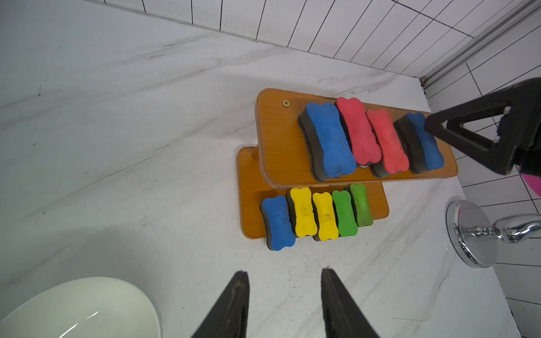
- Along the line the hand is pointing, how far ahead of the fingertips does the white bowl at <81, 307> lie? No need to be exact.
- about 54 mm
- For a straight-on approach to the white bowl at <81, 307>, what lateral and vertical repositioning does the gripper need first? No need to be exact.
- left by 207 mm, down by 120 mm
